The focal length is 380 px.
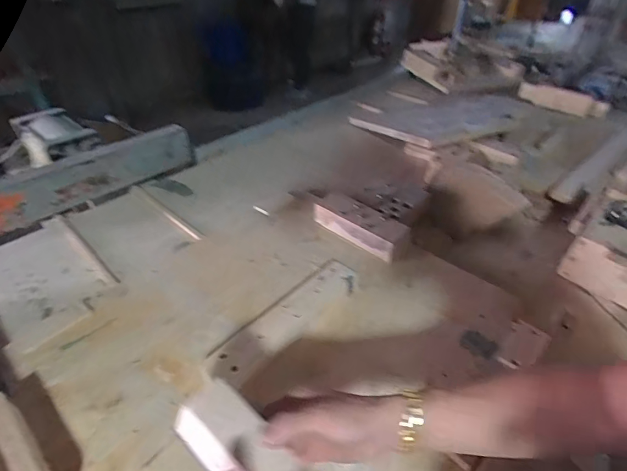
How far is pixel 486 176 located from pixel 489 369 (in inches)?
20.01

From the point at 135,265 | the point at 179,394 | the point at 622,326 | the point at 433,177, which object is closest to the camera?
the point at 179,394

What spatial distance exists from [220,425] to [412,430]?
17.1 centimetres

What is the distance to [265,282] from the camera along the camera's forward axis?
744mm

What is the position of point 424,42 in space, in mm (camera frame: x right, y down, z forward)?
(494, -856, 1668)

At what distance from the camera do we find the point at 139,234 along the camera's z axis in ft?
2.892

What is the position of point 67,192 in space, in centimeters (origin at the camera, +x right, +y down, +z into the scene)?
(-59.8, -10.5, 92.9)

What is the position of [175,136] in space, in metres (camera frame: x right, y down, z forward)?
(-0.384, -0.275, 1.058)

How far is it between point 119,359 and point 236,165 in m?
0.739

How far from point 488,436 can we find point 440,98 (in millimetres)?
1373

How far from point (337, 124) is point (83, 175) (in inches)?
30.83

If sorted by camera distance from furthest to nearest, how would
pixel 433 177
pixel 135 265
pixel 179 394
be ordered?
pixel 433 177 > pixel 135 265 > pixel 179 394

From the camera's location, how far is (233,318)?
67.3cm

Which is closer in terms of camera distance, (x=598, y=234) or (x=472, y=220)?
(x=598, y=234)

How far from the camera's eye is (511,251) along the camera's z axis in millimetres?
801

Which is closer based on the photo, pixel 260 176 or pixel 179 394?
pixel 179 394

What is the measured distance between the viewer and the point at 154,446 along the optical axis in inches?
19.58

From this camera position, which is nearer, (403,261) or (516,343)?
(516,343)

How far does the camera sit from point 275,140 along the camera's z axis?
1197 mm

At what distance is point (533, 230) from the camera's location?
83.2 cm

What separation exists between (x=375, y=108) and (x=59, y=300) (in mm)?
1165

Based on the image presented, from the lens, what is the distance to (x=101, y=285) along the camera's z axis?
761mm

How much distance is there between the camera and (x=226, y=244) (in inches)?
33.33
